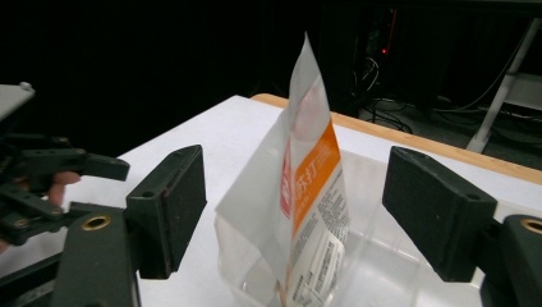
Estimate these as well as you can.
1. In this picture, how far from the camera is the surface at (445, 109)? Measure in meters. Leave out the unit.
1.749
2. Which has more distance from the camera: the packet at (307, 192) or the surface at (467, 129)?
surface at (467, 129)
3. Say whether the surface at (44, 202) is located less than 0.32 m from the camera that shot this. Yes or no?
yes
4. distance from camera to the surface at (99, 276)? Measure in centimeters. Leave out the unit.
5.1
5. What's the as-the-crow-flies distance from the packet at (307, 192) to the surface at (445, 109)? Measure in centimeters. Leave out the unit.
192.3
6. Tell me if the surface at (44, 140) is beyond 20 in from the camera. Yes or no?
no
